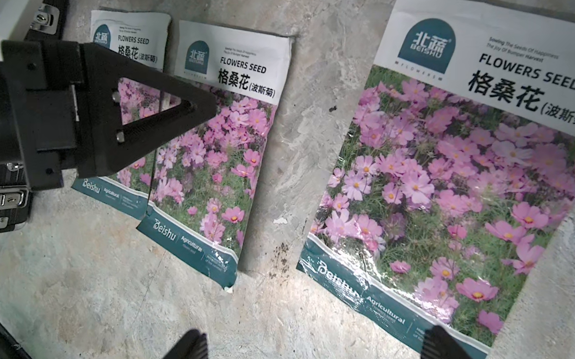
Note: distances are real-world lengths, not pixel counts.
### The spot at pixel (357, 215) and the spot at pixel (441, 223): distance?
4.6 centimeters

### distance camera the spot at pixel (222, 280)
24.9 centimeters

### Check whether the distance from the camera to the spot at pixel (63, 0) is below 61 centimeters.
Yes

